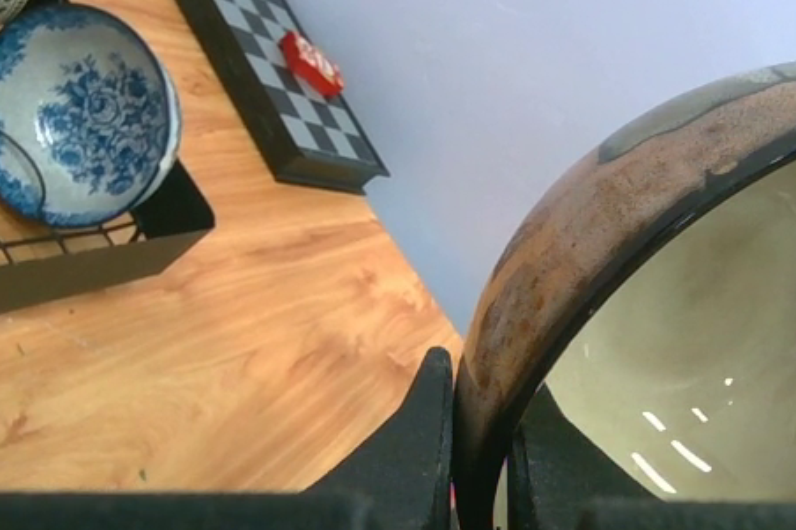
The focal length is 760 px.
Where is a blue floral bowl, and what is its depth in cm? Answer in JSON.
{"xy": [76, 122], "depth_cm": 44.4}
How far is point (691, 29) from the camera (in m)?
0.77
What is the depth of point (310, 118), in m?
0.74
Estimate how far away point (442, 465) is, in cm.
9.0
